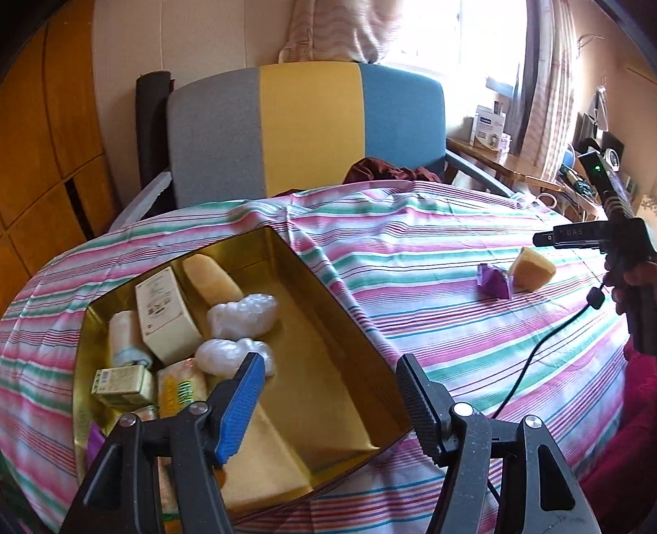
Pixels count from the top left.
| pixel column 330, row 203 camera distance (centimeters) | 44.6 |
| pixel column 389, row 247 camera distance (centimeters) | 37.0 |
| pixel column 390, row 102 camera distance (centimeters) | 83.5 |
| pixel column 486, row 424 camera distance (centimeters) | 5.8 |
| pixel column 136, row 393 camera distance (centimeters) | 16.1 |
